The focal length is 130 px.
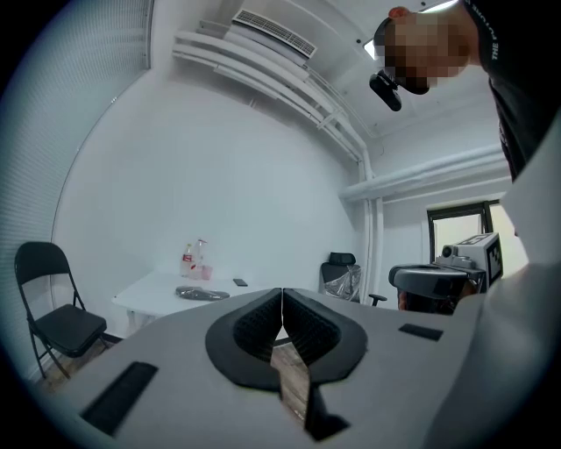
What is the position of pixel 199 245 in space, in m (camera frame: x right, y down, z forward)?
(-0.625, 0.172, 0.918)

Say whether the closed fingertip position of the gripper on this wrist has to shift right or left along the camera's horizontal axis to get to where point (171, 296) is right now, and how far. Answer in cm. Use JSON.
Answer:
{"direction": "left", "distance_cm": 54.4}

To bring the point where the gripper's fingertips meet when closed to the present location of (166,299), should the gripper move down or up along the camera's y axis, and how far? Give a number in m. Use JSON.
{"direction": "down", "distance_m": 0.306}

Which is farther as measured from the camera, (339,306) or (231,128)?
(231,128)

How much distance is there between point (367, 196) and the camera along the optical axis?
176.5cm

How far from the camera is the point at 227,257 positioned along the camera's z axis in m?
1.038

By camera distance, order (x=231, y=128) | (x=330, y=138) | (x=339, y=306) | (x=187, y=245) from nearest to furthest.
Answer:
(x=339, y=306)
(x=187, y=245)
(x=231, y=128)
(x=330, y=138)

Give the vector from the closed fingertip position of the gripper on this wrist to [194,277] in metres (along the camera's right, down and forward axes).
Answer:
(-0.650, 0.353, 0.729)

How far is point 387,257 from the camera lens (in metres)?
1.559

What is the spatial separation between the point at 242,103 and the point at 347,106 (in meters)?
1.503

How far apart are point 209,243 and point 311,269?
116.1cm

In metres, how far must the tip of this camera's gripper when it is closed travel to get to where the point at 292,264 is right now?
1.334

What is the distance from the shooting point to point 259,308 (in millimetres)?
78

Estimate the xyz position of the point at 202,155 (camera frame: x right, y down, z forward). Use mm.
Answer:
(-683, -588, 992)

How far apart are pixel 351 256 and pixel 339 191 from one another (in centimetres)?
103.2

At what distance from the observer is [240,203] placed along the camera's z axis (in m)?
1.146

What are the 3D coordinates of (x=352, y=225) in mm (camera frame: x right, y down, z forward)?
(1243, 54, 2136)

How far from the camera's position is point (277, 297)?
9.8 centimetres

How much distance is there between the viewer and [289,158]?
1521 millimetres

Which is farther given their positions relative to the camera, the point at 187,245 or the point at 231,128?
the point at 231,128

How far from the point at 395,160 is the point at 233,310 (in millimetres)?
2539

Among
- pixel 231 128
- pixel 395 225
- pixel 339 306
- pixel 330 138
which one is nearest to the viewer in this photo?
pixel 339 306

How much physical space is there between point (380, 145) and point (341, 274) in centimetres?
220.5

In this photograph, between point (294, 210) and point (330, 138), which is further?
point (330, 138)

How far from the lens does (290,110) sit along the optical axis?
1652 millimetres

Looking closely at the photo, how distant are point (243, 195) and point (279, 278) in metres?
0.875

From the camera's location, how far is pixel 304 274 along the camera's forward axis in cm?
146.1
